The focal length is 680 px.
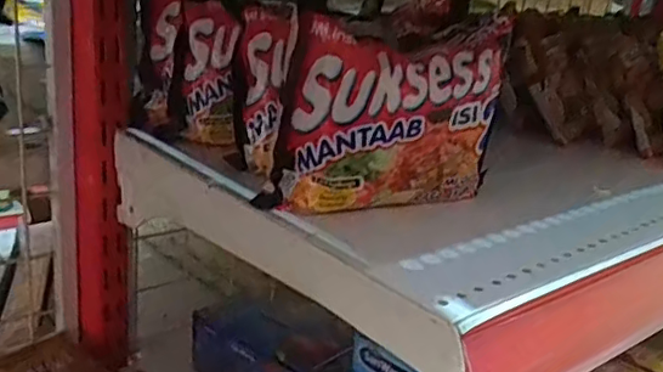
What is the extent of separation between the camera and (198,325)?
564 millimetres

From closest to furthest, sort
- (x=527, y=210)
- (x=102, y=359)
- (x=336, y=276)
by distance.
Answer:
(x=336, y=276)
(x=102, y=359)
(x=527, y=210)

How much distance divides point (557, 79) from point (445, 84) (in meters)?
0.278

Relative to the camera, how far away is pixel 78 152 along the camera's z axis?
1.737 feet

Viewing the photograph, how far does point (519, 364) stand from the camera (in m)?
0.773

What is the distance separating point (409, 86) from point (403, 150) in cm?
3.6

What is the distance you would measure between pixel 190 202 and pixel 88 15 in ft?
0.533

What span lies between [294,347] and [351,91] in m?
0.241

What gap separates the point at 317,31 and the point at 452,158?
0.112 metres

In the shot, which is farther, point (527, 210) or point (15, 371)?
point (527, 210)

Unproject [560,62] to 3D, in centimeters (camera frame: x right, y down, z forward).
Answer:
(20.5, -11.1, 61.0)

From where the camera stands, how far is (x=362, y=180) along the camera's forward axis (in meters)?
0.375

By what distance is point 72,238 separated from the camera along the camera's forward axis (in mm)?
549

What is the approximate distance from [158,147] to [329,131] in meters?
0.163

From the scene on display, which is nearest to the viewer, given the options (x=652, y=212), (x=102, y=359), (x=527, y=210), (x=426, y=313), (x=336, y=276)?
(x=426, y=313)

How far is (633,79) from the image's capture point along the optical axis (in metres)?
0.591

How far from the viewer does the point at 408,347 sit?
296 mm

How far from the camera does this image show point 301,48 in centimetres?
35.7

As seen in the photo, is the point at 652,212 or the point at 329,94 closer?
the point at 329,94

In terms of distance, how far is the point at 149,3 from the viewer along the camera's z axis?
512 mm

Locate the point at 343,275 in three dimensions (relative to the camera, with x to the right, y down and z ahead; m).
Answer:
(0.006, 0.043, 0.327)

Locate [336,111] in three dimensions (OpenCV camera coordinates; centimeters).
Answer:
(0.3, -3.9, 35.5)

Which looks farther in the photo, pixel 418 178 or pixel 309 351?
pixel 309 351
